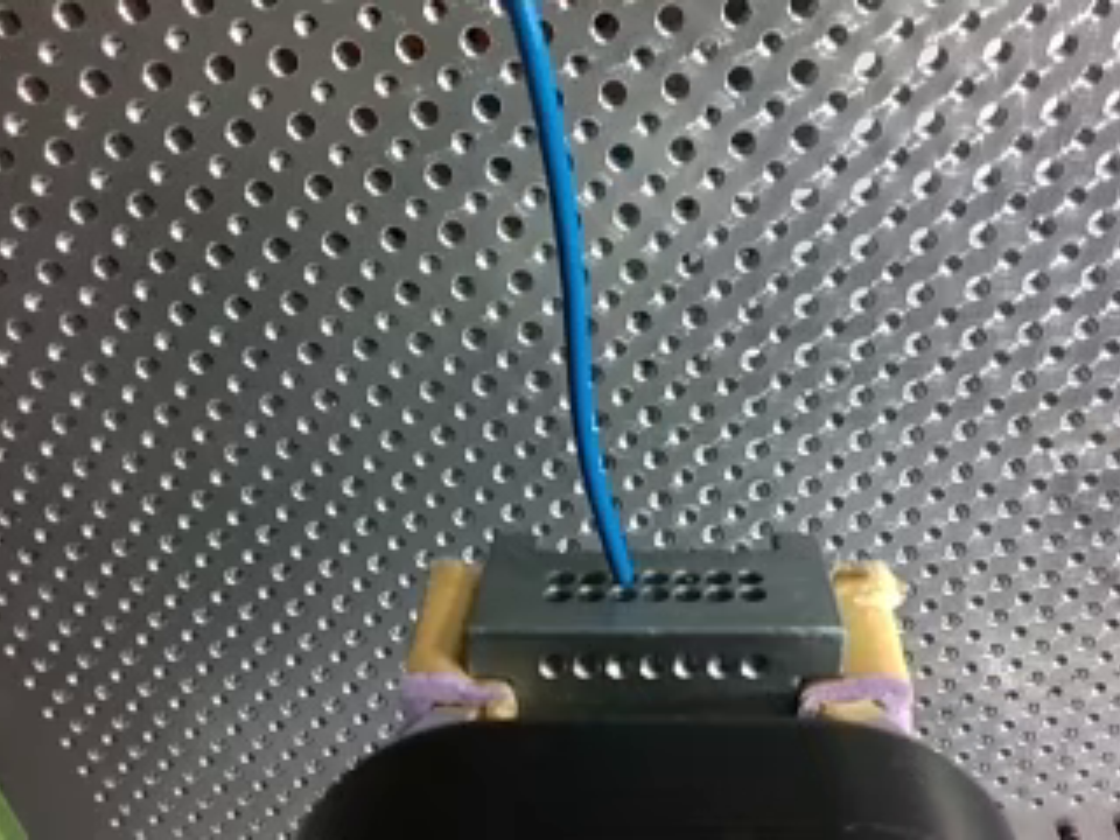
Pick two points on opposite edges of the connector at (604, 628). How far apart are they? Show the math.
Actual size ~ 3.9 cm
Edges: (467, 628), (838, 628)
Size in the image = 838 - 467 = 371 px
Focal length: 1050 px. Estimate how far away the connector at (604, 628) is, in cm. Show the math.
Depth = focal length * actual size / size in the image = 1050 * 3.9 / 371 = 11.0 cm
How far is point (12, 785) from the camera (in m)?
0.513
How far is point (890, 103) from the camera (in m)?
0.336
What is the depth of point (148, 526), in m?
0.428
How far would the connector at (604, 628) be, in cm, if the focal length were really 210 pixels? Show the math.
Depth = focal length * actual size / size in the image = 210 * 3.9 / 371 = 2.2 cm
